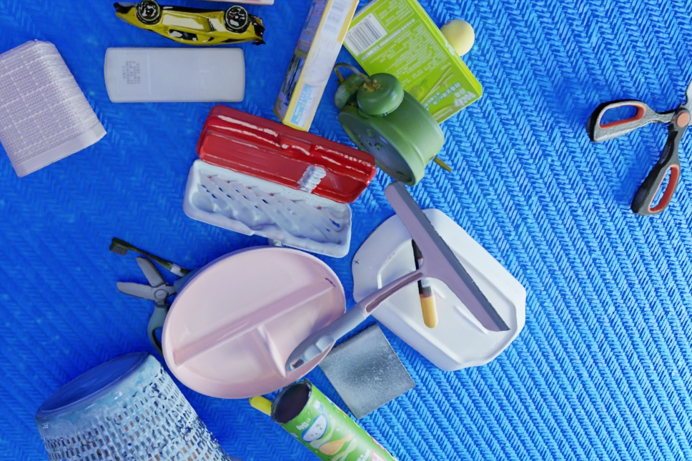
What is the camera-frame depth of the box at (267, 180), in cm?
73.1
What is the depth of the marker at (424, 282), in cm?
80.8
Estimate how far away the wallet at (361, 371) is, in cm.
88.3
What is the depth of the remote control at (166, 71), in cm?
71.1
